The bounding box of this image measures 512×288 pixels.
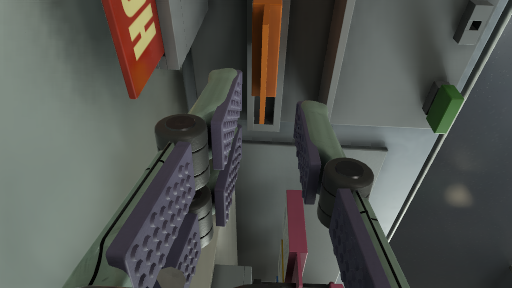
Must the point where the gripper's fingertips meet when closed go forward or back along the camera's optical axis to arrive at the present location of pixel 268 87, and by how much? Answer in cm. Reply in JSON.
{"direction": "forward", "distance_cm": 9.9}

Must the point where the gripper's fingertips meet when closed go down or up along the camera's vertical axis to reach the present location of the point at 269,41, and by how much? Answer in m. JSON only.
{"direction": "up", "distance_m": 0.063}

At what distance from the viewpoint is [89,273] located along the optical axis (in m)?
0.057

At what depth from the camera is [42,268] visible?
0.463 ft

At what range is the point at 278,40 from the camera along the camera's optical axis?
20.8 cm

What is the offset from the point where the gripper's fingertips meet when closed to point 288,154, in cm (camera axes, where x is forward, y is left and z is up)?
(24.8, -3.4, -1.5)

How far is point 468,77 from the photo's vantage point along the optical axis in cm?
31.9

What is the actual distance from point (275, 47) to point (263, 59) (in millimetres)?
34

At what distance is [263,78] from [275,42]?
34 mm

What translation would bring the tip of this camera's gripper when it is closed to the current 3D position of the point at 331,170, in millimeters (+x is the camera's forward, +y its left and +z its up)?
(-35, -18, -11)

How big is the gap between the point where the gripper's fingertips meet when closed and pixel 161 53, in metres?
0.093

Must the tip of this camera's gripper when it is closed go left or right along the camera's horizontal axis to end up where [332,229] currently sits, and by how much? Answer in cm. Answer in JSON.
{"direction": "right", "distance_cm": 1.8}

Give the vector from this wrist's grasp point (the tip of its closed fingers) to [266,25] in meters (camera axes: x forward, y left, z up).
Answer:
(0.037, -0.001, 0.059)

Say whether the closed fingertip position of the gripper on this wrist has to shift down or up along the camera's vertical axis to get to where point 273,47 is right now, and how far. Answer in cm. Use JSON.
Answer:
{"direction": "up", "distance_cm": 6.0}

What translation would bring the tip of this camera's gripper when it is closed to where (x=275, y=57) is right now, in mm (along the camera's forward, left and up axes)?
(83, -8, 55)

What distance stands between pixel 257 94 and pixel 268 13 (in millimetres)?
66

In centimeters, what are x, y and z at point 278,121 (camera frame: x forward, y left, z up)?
(33.1, -2.3, 2.3)

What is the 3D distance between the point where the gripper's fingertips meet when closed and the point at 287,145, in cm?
24.2

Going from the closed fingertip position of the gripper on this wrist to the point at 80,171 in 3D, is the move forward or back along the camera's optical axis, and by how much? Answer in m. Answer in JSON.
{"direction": "forward", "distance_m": 0.035}

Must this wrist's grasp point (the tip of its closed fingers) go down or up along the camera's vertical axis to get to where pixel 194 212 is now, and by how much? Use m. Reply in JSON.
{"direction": "down", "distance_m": 0.024}
